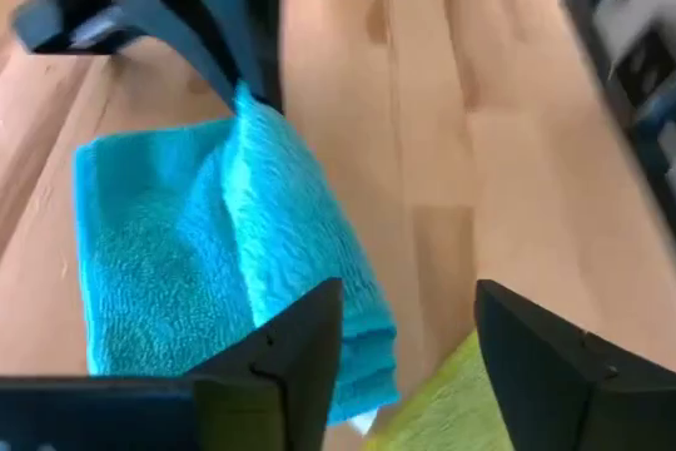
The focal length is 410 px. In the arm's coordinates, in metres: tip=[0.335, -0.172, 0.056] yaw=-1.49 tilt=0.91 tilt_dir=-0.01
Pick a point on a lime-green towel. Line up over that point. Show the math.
Lime-green towel: at (447, 420)
Going straight down, the gripper lands at: (386, 364)
Gap right in the image ≈ 0.024 m
Gap up in the image ≈ -0.021 m
Image right, in the arm's axes = (cos(yaw), sin(yaw)) = (cos(-1.49), sin(-1.49)) = (0.081, -0.997)
Image up, in the arm's axes = (-sin(yaw), cos(yaw)) = (0.997, 0.081)
Move = gap right × image right + gap up × image up = 0.024 × (0.081, -0.997) + (-0.021) × (0.997, 0.081) = (-0.019, -0.026) m
New position = tip + move = (0.335, -0.172) + (-0.019, -0.026) = (0.316, -0.198) m
Distance to move = √((-0.019)² + (-0.026)²) = 0.032 m
Lined up already (within 0.02 m)? 0.032 ≥ 0.02, so no
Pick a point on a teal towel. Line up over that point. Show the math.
Teal towel: at (214, 229)
Going straight down, the gripper lands at: (386, 364)
Gap right in the image ≈ -0.078 m
Gap up in the image ≈ 0.052 m
Image right, in the arm's axes = (cos(yaw), sin(yaw)) = (cos(-1.49), sin(-1.49)) = (0.081, -0.997)
Image up, in the arm's axes = (-sin(yaw), cos(yaw)) = (0.997, 0.081)
Move = gap right × image right + gap up × image up = -0.078 × (0.081, -0.997) + 0.052 × (0.997, 0.081) = (0.046, 0.082) m
New position = tip + move = (0.335, -0.172) + (0.046, 0.082) = (0.381, -0.090) m
Distance to move = √(0.046² + 0.082²) = 0.094 m
Lined up already (within 0.02 m)? 0.094 ≥ 0.02, so no
